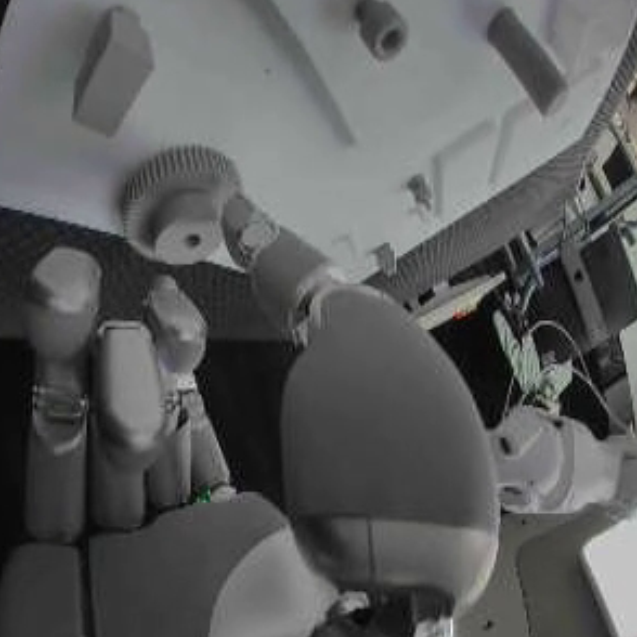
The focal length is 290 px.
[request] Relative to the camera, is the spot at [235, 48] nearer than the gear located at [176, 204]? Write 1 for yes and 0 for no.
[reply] 1
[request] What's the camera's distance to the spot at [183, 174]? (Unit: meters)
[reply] 0.103 m
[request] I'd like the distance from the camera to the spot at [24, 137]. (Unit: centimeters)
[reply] 5.7 cm
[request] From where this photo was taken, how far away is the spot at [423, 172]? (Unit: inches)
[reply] 8.3 in
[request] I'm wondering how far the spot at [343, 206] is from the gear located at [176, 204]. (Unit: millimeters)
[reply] 128 mm
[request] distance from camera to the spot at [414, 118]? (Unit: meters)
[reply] 0.134 m
